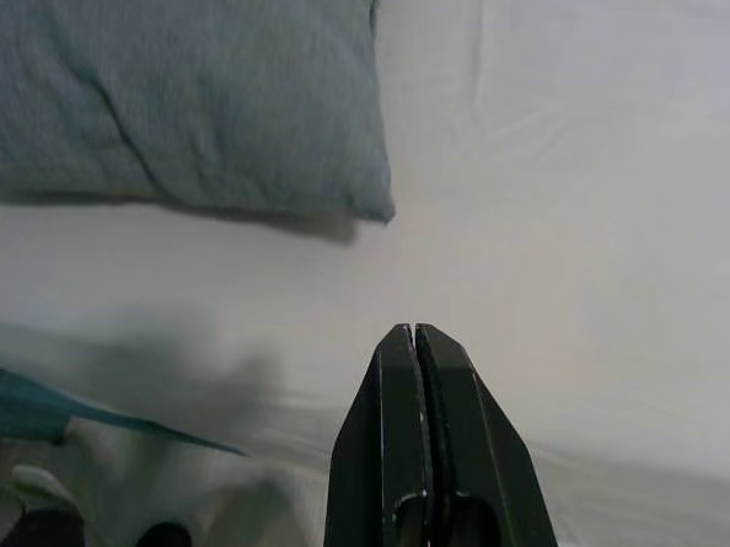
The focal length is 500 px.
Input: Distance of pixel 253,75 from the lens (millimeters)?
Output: 241 mm
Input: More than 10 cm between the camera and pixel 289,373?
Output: Yes
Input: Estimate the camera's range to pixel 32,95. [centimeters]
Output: 25.0 cm
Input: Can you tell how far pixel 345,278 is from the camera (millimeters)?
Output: 284 mm
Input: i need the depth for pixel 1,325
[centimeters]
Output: 29.9 cm
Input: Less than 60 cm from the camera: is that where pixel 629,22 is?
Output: Yes
